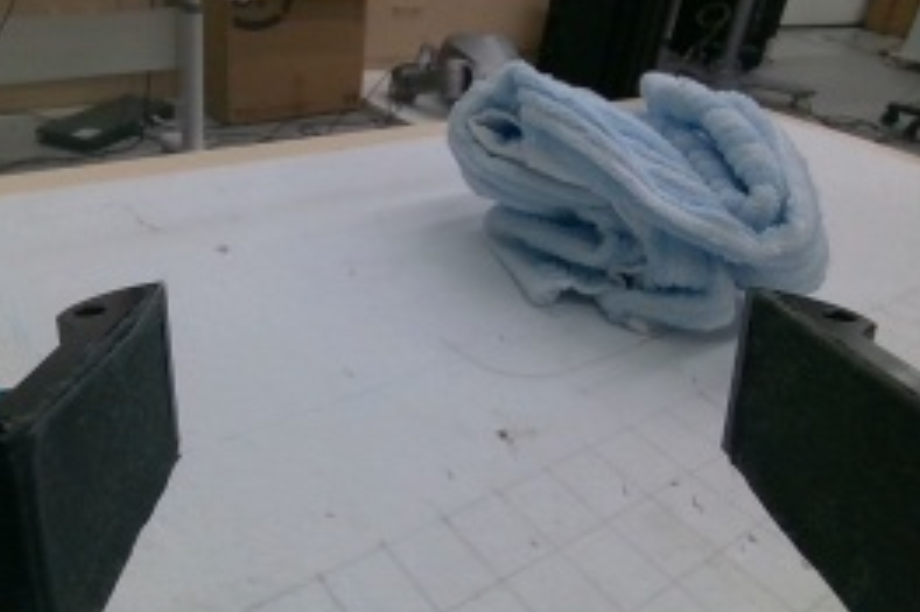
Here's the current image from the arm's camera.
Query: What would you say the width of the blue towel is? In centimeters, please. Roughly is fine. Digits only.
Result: 14
